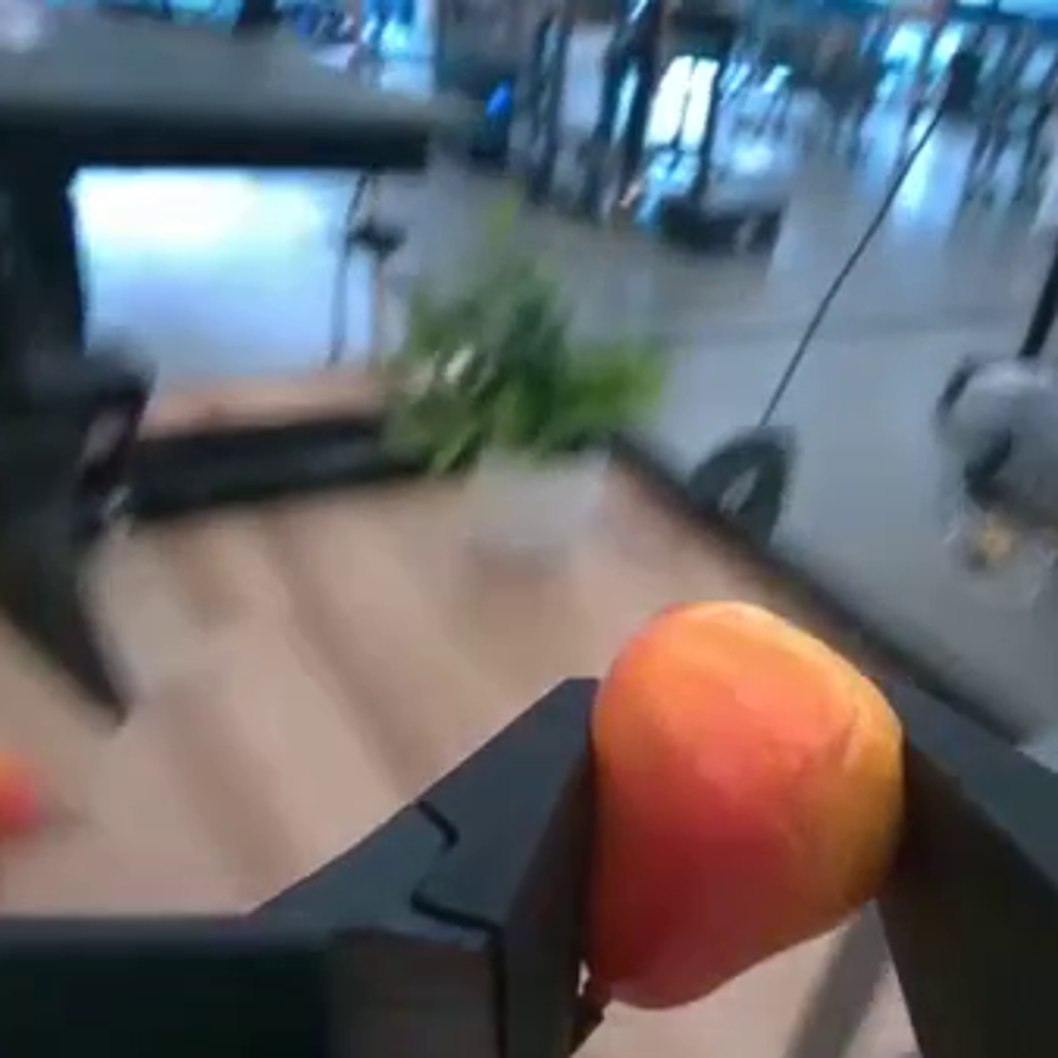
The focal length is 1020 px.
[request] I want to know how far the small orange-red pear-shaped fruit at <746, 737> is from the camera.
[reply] 0.085 m.
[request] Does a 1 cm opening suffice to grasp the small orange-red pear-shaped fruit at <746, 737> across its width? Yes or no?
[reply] No.
